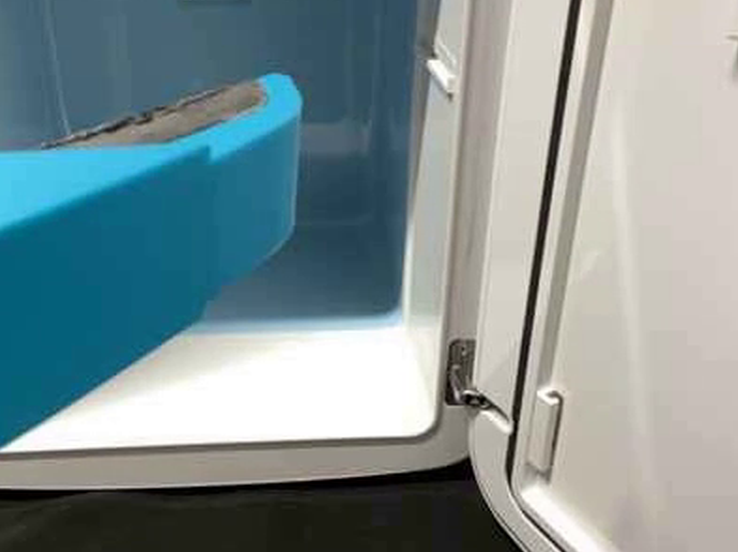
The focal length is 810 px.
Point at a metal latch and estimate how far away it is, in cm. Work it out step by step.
Pixel: (459, 357)
Opposite edges: (468, 340), (468, 406)
Size in pixels = 406 - 340 = 66 px
Actual size ≈ 2.8 cm
Distance = focal length · actual size / size in pixels = 810 · 2.8 / 66 = 34.4 cm
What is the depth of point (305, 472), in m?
0.36
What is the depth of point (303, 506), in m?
0.36
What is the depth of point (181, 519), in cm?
36.2
